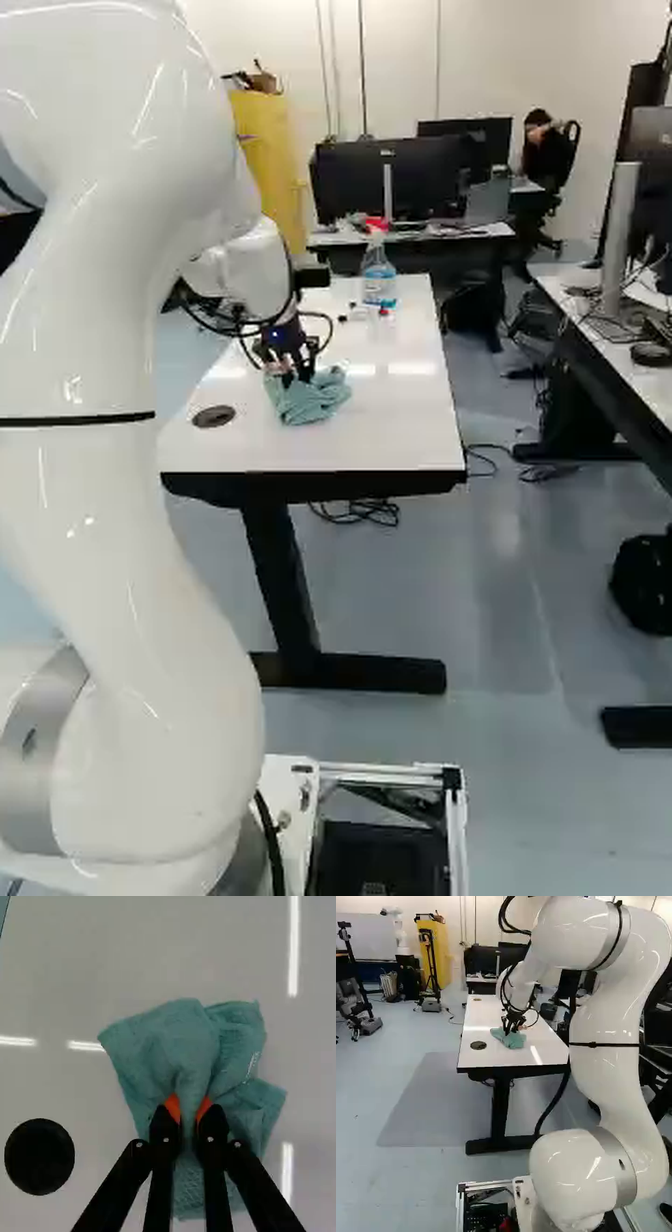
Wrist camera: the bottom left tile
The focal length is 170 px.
1. How much distance separates the camera from the spot at (99, 1178)?
8.2in
2. Need depth of the spot at (329, 1036) from the camera.
7.5in
3. Depth estimate for the spot at (24, 1068), please.
9.3in
4. what is distance of the spot at (33, 910) to the camera
10.3in
